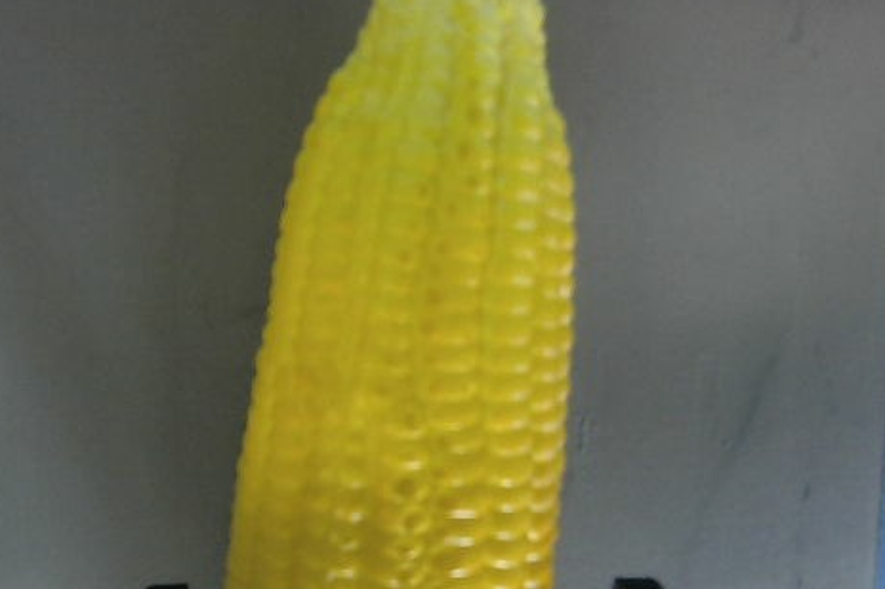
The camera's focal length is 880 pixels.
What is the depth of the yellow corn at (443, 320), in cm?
12.3
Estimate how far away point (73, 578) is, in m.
0.158
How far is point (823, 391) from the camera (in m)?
0.159
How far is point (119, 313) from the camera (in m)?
0.150
